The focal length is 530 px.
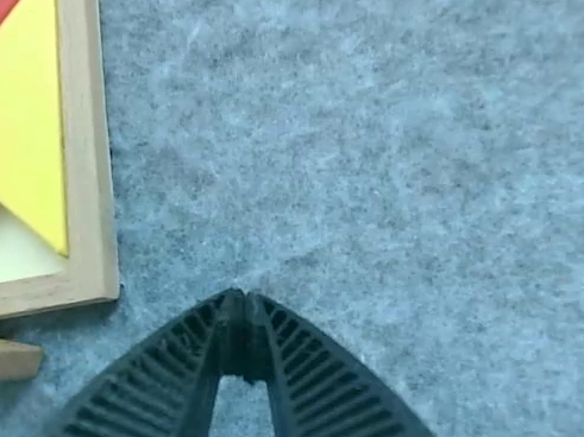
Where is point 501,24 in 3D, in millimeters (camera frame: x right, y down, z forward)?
(56, -52, 145)

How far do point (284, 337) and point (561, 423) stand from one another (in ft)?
0.236

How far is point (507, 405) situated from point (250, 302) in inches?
2.61

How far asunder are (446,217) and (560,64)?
50 millimetres

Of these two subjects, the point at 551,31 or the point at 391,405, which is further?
the point at 551,31

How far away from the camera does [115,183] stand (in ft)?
0.519

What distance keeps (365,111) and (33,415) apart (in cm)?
12.6

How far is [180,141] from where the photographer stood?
0.513 ft

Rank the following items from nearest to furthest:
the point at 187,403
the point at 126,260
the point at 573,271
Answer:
the point at 187,403
the point at 573,271
the point at 126,260

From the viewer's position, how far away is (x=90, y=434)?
7.7cm

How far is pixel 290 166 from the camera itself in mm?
149

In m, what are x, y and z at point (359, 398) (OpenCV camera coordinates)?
(0.011, 0.029, 0.087)

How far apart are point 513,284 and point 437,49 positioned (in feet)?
0.215

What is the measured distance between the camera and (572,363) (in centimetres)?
12.9

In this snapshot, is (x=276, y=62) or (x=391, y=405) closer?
(x=391, y=405)

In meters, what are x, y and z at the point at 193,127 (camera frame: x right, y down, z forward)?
(-0.029, -0.027, 0.156)

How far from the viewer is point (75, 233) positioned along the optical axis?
14.9cm

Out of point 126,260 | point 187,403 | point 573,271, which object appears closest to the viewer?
point 187,403

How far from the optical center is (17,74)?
6.33 inches

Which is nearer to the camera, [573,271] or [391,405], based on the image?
[391,405]

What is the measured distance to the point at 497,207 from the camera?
0.451ft

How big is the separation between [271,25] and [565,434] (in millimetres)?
131

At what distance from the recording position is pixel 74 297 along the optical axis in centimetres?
14.5
